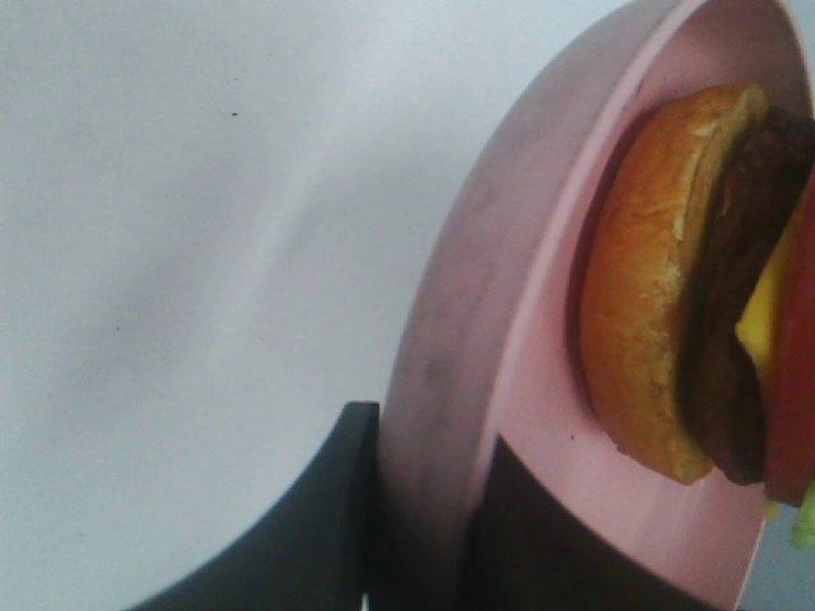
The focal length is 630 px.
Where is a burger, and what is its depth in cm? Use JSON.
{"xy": [675, 293], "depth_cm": 12.7}
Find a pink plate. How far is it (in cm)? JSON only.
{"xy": [459, 345], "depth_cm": 8.1}
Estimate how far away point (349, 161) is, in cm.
28.0
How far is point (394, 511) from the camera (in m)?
0.086
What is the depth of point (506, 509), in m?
0.079
